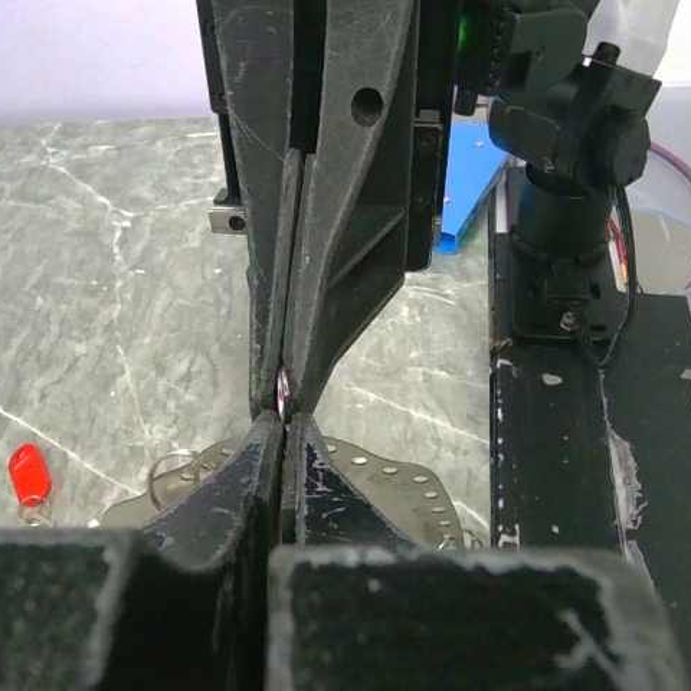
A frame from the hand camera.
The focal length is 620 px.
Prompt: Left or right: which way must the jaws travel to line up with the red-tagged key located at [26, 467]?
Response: Hmm, left.

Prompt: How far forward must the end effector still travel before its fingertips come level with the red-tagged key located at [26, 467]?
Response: About 10.5cm along the axis.

